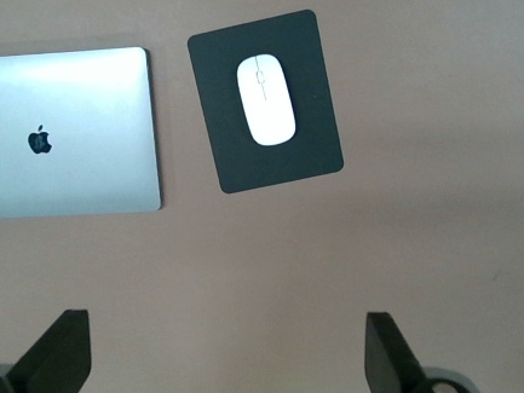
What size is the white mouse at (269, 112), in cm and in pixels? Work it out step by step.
True size ≈ 11.3 cm
Endpoints: (255, 56), (277, 144)
Size in pixels = √((277 - 255)² + (144 - 56)²) = 91 px
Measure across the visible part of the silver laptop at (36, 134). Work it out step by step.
True size ≈ 21.3 cm
Endpoints: (31, 54), (43, 216)
Size in pixels = √((43 - 31)² + (216 - 54)²) = 162 px
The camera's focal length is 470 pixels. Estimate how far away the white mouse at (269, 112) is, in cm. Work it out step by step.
Distance = focal length × true size / size in pixels = 470 × 11.3 / 91 = 58.4 cm
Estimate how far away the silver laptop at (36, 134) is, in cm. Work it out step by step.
Distance = focal length × true size / size in pixels = 470 × 21.3 / 162 = 61.8 cm
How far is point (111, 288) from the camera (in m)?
0.650
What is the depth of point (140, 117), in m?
0.599
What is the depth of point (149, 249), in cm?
63.9
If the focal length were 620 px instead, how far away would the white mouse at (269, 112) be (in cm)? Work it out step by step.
Distance = focal length × true size / size in pixels = 620 × 11.3 / 91 = 77.0 cm
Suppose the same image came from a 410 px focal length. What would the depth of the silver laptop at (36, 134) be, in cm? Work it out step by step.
Distance = focal length × true size / size in pixels = 410 × 21.3 / 162 = 53.9 cm
